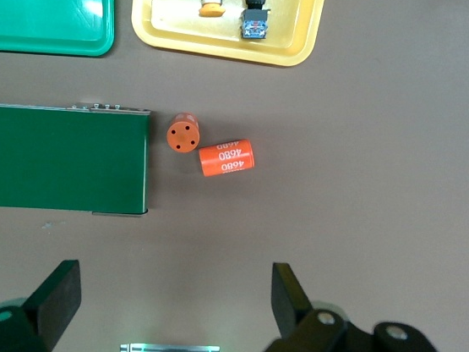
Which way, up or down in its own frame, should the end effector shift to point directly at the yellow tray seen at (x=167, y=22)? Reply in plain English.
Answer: In the tool frame, the vertical direction toward the yellow tray seen at (x=167, y=22) is up.
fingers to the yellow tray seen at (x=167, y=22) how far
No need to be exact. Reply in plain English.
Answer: The Euclidean distance from the gripper fingertips to the yellow tray is 16 inches.
